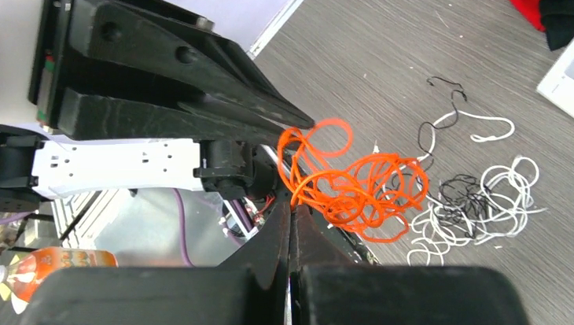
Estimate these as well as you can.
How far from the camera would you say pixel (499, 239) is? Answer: 36.6 centimetres
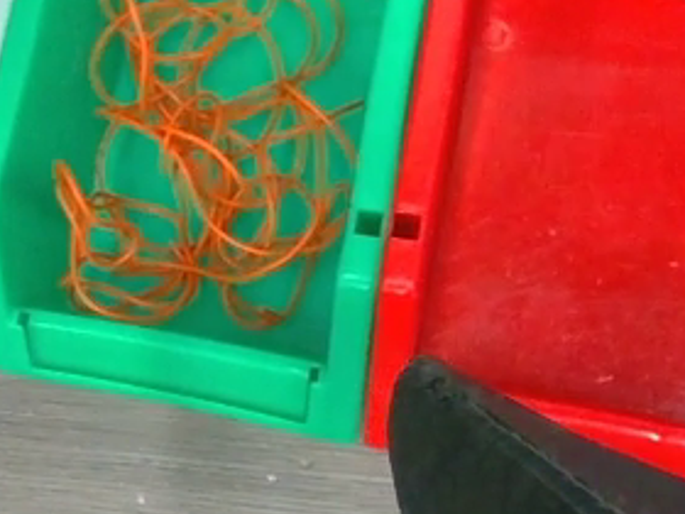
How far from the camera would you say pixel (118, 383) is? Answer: 32.9 centimetres
